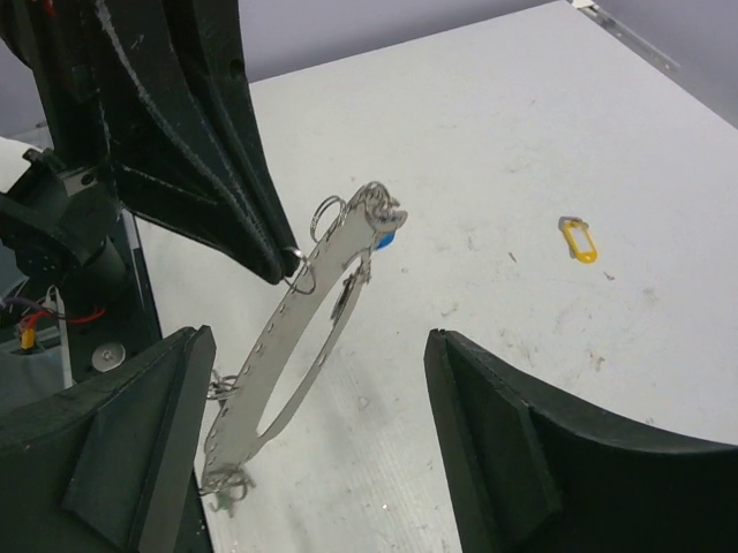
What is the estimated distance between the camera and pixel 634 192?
0.570m

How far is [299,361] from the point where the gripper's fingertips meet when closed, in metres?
0.302

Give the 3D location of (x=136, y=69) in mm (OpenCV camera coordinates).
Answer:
(-73, -65, 150)

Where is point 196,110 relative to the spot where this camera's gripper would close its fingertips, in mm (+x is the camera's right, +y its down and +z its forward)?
(-44, -76, 20)

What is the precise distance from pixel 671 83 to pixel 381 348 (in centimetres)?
54.9

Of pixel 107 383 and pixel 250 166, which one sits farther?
pixel 250 166

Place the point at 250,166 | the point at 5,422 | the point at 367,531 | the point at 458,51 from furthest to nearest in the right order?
the point at 458,51 → the point at 367,531 → the point at 250,166 → the point at 5,422

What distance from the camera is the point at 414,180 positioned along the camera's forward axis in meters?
0.571

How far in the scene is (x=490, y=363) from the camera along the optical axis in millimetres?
112

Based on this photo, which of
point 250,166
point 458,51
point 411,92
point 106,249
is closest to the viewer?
point 250,166

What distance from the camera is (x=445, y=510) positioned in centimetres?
37.7

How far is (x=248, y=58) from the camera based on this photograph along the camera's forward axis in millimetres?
663

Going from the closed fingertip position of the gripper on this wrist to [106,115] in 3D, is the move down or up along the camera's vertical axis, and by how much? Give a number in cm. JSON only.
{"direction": "up", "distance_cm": 7.6}

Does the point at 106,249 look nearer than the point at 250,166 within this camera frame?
No

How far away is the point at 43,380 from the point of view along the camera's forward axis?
41.8 centimetres

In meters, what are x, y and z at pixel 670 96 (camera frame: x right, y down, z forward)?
(0.384, -0.231, 0.668)

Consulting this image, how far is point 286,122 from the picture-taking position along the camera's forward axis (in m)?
0.624

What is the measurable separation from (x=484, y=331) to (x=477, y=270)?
0.068 metres

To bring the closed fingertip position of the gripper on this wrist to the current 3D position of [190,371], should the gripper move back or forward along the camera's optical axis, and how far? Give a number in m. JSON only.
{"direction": "back", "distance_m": 0.023}

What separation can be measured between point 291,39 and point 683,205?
0.515 meters

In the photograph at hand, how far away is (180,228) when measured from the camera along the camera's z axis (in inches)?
7.93

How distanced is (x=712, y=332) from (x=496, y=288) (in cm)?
19.1

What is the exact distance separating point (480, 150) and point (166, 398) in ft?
1.817

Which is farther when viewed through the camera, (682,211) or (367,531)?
(682,211)

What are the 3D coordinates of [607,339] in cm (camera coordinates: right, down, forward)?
(21.2, 5.6, 46.5)

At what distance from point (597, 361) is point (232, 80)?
0.397 m

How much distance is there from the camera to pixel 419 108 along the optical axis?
0.644m
